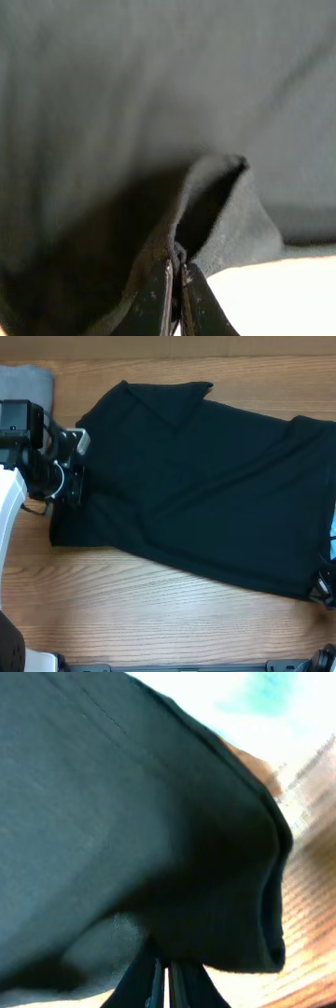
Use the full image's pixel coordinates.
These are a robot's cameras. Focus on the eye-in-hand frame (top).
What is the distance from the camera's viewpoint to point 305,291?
0.310 meters

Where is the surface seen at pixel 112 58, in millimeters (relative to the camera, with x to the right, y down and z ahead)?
(-41, -81, 225)

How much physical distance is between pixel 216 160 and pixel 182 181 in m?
0.035

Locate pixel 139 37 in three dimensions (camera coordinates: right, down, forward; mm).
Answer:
(-21, -98, 228)

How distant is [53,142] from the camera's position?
0.727 feet

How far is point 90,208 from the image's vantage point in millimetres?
231

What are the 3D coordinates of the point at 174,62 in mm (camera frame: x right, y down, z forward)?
(6, -83, 238)

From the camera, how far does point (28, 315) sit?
0.226 meters

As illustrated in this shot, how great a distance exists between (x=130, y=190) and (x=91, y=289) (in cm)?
8.0

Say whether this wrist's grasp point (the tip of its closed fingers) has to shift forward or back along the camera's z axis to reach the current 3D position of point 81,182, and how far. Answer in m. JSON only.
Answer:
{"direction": "forward", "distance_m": 0.134}

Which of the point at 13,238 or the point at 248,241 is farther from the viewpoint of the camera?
the point at 248,241

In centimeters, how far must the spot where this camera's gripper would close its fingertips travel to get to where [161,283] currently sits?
2.0

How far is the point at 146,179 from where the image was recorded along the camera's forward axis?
24.1cm

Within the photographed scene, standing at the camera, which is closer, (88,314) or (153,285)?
(153,285)

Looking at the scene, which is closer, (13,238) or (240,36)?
(13,238)

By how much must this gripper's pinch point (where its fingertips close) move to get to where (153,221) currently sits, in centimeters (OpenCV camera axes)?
(-1.4, 0.8, 14.5)

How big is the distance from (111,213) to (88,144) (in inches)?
2.18

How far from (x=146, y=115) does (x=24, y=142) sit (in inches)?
3.56

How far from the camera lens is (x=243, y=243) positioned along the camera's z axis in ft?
0.844

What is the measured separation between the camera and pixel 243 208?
25.6 cm

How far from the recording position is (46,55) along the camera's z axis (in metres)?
0.213

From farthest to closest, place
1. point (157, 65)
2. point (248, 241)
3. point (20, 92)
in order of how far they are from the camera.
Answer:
point (248, 241) > point (157, 65) > point (20, 92)

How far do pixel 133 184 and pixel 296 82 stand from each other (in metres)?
0.172

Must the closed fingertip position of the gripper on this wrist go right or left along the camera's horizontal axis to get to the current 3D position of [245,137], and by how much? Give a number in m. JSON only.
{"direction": "right", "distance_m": 0.066}

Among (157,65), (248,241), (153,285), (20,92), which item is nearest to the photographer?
(153,285)

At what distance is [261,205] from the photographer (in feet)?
0.908
